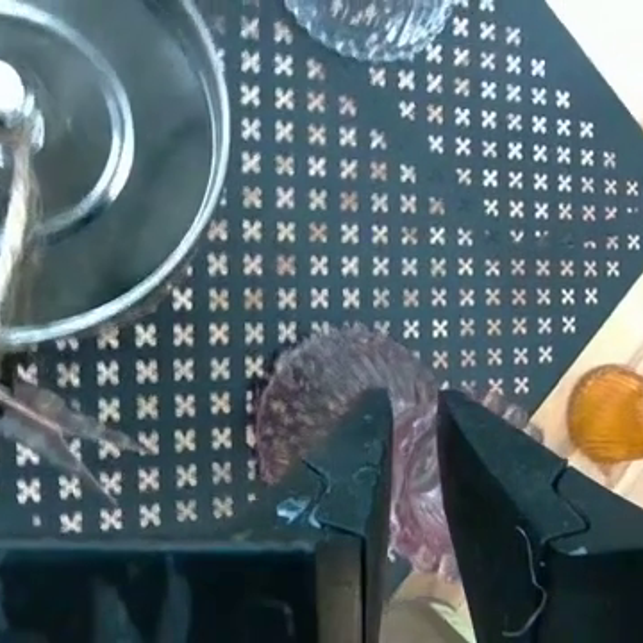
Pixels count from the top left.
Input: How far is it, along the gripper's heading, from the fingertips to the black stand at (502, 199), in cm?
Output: About 13.1 cm, forward only.
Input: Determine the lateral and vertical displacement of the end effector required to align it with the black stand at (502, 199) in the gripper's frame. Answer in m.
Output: Move 0.043 m to the right and 0.026 m up.
